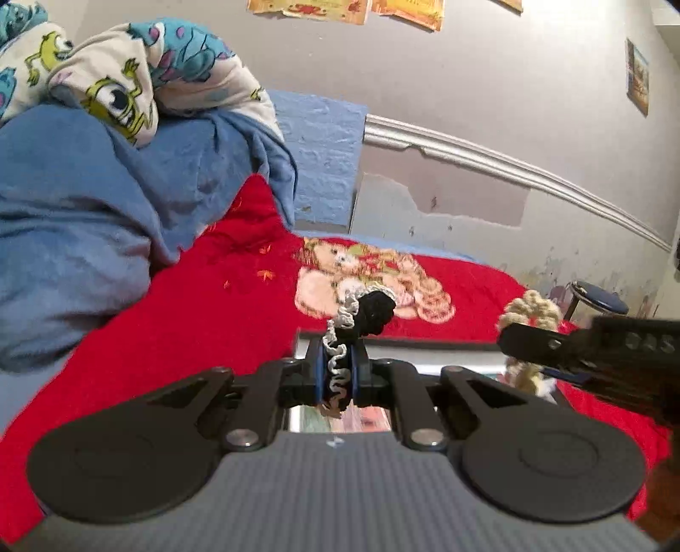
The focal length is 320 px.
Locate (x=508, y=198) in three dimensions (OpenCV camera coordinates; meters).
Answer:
(0.677, -0.284, 1.095)

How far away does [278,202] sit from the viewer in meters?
0.737

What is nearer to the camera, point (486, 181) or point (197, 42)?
point (197, 42)

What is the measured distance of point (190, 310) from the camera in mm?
393

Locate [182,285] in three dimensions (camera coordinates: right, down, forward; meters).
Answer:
(-0.234, 0.023, 0.443)

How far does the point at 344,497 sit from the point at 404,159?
1.051 m

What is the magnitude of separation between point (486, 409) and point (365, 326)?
87mm

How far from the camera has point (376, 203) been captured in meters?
1.029

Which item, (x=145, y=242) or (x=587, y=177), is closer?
(x=145, y=242)

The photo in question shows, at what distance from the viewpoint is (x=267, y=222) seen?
26.09 inches

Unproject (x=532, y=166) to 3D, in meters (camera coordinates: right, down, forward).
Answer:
(0.799, -0.421, 1.059)

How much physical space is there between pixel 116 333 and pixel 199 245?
27.9cm

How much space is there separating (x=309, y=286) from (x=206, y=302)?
0.577ft

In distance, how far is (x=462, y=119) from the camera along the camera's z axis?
95.9 cm

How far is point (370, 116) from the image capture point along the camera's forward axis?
36.33 inches

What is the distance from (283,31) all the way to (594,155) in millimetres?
1460

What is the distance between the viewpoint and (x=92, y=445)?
0.045 meters

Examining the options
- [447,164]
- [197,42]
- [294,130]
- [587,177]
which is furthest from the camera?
[587,177]

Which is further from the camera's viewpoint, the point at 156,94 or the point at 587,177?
the point at 587,177

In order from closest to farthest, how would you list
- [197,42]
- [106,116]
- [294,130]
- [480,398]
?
[480,398]
[106,116]
[197,42]
[294,130]

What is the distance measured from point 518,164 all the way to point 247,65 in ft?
3.419

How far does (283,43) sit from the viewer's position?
79.0 cm

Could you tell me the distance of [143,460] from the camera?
0.045m
